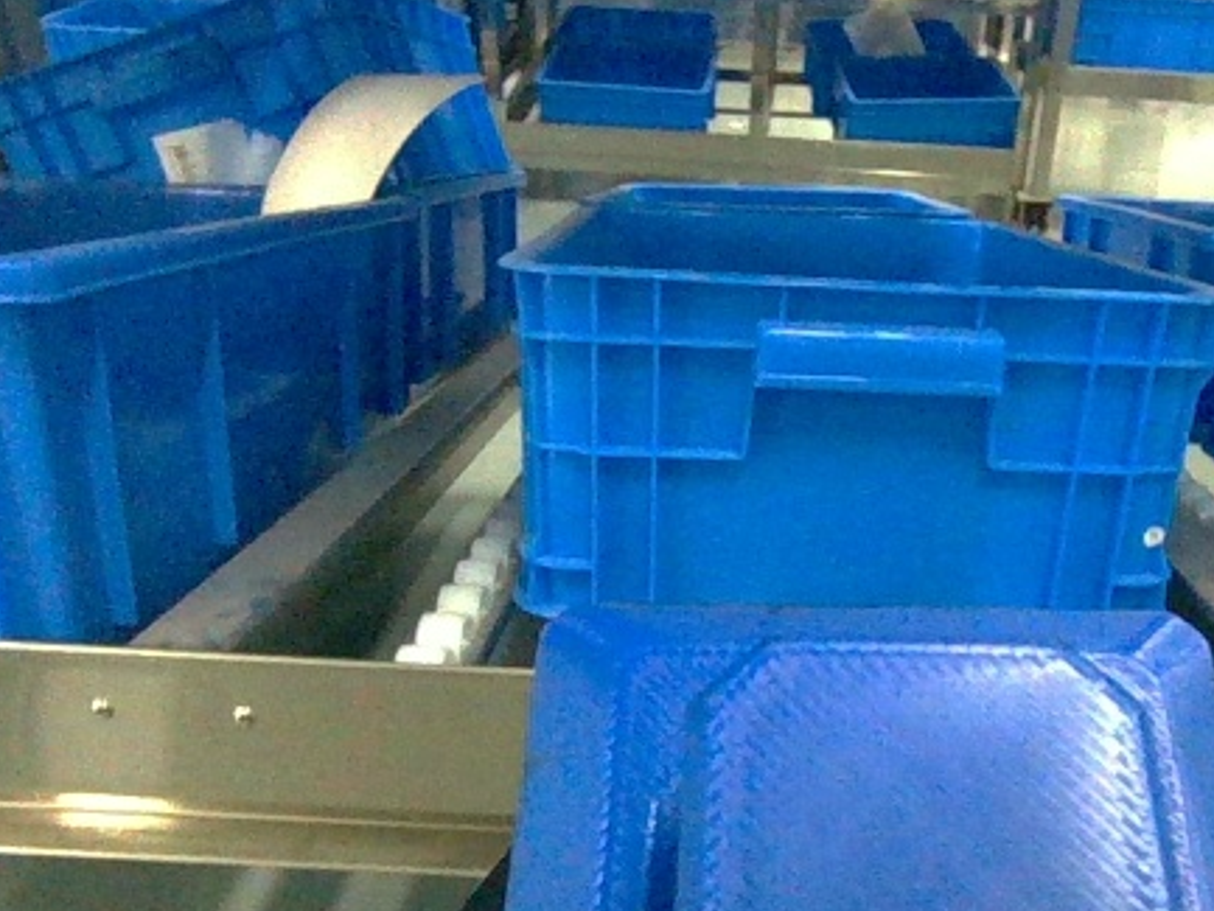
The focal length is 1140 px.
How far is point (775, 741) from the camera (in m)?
0.06
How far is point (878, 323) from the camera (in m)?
0.47
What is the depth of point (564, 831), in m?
0.07
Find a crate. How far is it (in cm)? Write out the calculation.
Pixel: (800, 399)
Edges: (526, 401), (1197, 395)
Apparent size = sqrt((1197 - 526)^2 + (401 - 395)^2) = 671 px
Actual size ≈ 29.5 cm
Depth = focal length * actual size / apparent size = 1140 * 29.5 / 671 = 50.1 cm
